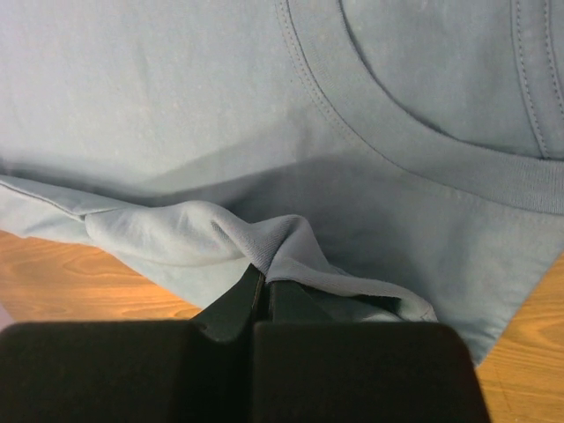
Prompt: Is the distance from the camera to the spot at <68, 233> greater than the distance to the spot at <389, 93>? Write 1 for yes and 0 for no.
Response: 1

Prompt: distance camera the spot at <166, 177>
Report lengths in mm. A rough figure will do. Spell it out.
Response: two hundred forty-three millimetres

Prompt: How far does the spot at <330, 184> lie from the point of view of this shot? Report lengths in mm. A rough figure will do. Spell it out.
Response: one hundred eighty-three millimetres

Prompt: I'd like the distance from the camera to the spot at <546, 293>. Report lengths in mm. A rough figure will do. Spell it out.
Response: one hundred fifty-six millimetres

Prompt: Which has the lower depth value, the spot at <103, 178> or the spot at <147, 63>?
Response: the spot at <147, 63>

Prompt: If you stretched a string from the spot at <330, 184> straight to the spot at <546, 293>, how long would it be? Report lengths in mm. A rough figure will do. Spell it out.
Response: one hundred eleven millimetres

